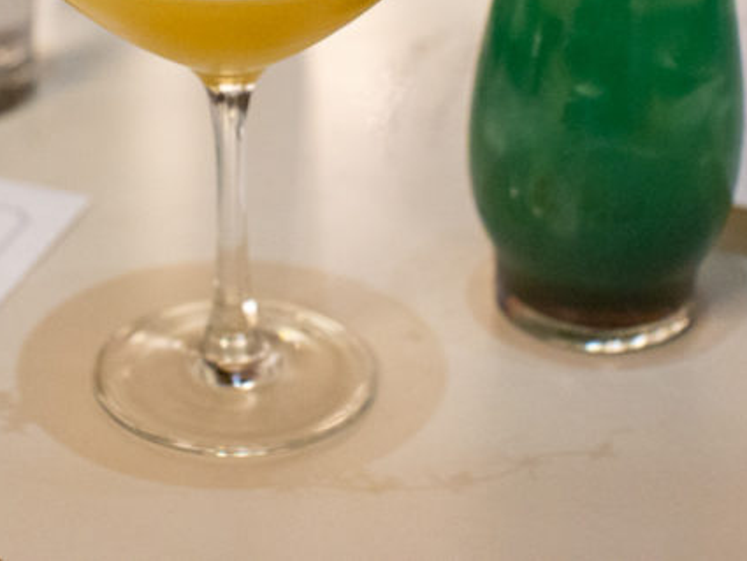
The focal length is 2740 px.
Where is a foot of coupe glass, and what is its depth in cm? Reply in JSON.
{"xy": [243, 400], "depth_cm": 68.5}
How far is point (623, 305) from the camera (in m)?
0.699
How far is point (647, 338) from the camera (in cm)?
70.4
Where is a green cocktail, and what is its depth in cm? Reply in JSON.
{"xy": [616, 23], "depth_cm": 67.3}
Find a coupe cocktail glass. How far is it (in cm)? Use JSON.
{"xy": [229, 51], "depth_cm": 64.6}
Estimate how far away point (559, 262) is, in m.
0.694
